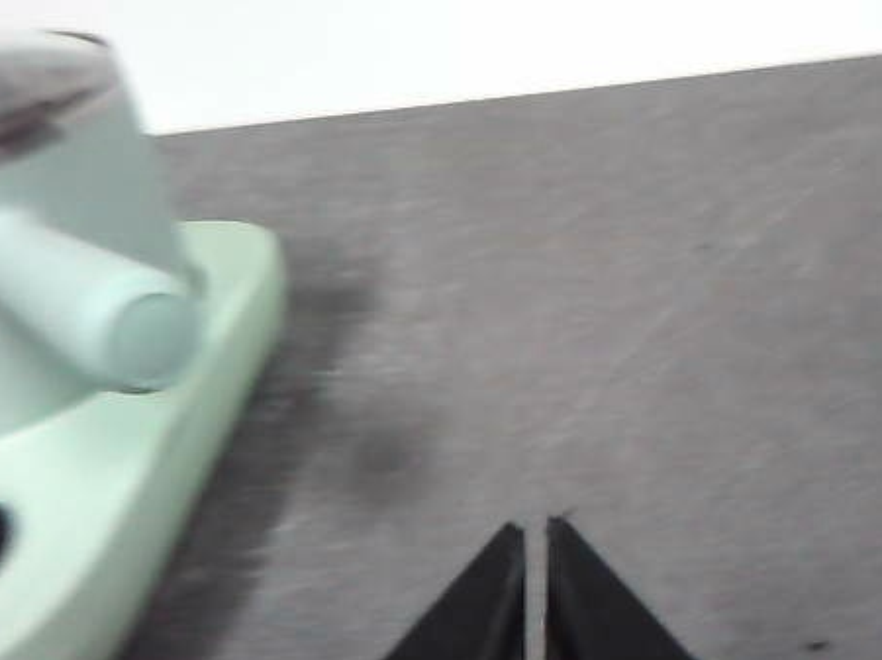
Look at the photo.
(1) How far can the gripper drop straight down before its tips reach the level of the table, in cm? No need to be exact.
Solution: 12
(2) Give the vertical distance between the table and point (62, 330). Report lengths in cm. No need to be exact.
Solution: 11
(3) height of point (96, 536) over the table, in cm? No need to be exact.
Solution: 5
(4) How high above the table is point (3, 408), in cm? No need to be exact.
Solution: 6
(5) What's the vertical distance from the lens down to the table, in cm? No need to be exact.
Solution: 21
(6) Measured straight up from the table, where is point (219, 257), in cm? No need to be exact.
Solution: 6
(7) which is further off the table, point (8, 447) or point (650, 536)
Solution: point (8, 447)
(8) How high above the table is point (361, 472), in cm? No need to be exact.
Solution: 0
